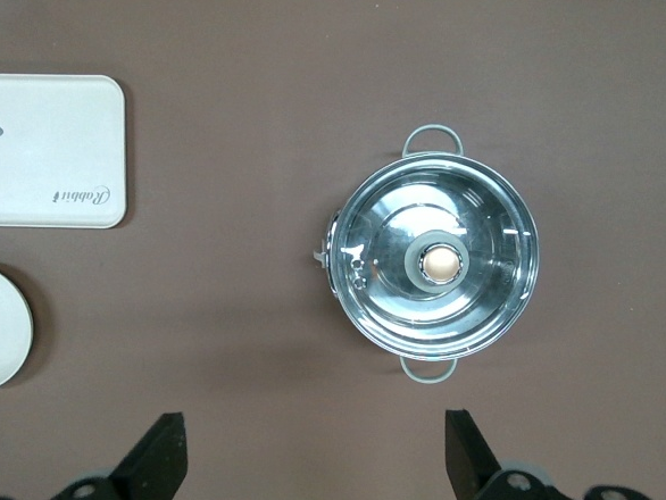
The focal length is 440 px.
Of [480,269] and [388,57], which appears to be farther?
[388,57]

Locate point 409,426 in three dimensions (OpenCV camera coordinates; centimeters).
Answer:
(11.6, 26.7, 65.5)

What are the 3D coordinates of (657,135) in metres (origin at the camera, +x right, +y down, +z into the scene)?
(0.457, -0.161, 0.604)

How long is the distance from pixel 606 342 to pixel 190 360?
0.620 metres

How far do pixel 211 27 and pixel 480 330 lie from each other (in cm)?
55.4

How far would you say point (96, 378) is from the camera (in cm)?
68.0

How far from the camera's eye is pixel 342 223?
0.519 meters

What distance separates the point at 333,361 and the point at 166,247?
302mm

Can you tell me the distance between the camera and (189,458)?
680mm

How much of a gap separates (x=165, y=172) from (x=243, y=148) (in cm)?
12.2

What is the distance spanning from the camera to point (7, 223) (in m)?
0.668

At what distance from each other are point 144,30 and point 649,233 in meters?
0.782

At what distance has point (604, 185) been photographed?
0.614 metres

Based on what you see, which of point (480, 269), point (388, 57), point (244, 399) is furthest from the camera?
point (244, 399)

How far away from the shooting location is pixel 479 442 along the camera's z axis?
0.402ft

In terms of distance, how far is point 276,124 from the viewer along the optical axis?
63.9cm

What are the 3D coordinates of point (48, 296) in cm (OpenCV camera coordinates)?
(-43.5, 7.0, 67.6)

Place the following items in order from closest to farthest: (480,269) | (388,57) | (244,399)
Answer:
(480,269) → (388,57) → (244,399)

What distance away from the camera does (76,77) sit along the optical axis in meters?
0.646

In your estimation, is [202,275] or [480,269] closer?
[480,269]

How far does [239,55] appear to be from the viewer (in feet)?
2.084

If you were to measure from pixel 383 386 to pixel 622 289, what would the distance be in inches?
14.80
